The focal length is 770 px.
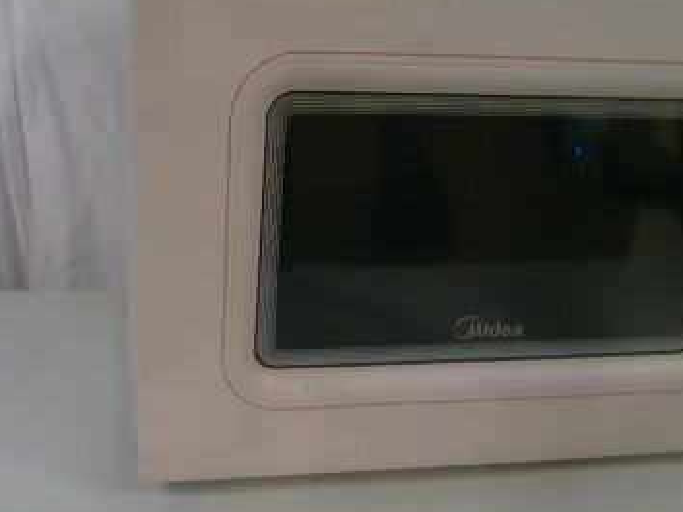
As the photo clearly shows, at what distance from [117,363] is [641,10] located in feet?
1.167

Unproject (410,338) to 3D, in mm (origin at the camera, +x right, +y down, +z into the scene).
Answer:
(31, 39, 369)

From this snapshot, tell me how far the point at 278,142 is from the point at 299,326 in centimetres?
8.7

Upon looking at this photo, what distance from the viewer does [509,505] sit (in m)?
0.388

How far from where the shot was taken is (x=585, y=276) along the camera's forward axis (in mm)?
383

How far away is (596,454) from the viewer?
1.365ft

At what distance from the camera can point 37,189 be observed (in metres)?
0.640

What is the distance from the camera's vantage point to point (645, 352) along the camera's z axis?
410mm

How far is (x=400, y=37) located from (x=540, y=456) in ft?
0.744

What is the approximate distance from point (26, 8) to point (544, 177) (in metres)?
0.446

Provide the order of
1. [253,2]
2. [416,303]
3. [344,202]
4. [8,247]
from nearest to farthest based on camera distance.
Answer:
[253,2]
[344,202]
[416,303]
[8,247]

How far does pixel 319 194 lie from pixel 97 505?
18.5 cm

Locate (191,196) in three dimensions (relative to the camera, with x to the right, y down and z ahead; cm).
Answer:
(-6.1, -2.4, 30.5)

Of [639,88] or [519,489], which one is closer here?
[639,88]

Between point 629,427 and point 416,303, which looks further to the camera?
point 629,427

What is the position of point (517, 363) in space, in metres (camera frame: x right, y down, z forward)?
(0.084, 0.053, 0.388)

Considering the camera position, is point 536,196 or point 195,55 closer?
point 195,55

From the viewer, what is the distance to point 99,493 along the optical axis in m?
0.367

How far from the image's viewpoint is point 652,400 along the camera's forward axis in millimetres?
412

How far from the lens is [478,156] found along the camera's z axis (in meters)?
0.343

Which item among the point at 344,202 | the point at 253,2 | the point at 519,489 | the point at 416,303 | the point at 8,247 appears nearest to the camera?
the point at 253,2

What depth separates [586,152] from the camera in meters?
0.357
